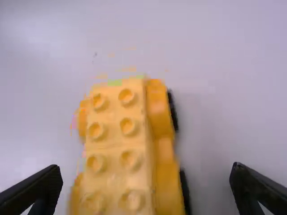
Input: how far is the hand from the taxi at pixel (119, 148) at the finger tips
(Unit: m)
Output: 0.026 m
